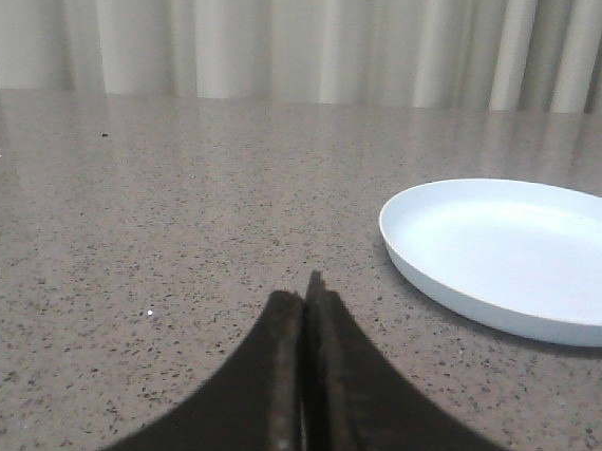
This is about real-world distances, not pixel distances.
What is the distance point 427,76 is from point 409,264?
19.94 inches

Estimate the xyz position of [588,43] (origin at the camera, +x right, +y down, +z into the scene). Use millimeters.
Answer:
(382, -241, 681)

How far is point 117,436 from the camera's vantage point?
0.639 feet

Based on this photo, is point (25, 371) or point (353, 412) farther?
point (25, 371)

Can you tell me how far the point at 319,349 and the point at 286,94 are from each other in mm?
688

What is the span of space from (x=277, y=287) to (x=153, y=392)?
0.305 ft

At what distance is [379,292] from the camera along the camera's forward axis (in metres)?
0.287

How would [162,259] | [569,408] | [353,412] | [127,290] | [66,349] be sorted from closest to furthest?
[353,412] < [569,408] < [66,349] < [127,290] < [162,259]

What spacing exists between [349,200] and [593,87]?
51.8 centimetres

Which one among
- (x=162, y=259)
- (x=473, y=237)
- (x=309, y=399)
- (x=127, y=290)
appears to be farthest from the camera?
(x=473, y=237)

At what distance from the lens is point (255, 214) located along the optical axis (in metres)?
0.376

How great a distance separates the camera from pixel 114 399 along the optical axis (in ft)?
0.693

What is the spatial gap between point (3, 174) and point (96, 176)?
0.251 feet

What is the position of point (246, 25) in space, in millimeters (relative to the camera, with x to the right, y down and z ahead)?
(-74, -273, 703)

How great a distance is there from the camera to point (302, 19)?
2.295ft

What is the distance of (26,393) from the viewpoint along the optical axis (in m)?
0.214

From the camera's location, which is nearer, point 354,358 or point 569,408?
point 354,358

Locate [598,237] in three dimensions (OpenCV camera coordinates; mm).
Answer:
(203, 8, 355)

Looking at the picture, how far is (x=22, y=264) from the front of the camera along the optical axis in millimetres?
306

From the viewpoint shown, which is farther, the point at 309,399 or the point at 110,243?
the point at 110,243

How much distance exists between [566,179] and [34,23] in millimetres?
703

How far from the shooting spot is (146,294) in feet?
0.921

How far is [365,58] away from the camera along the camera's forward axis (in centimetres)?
72.2
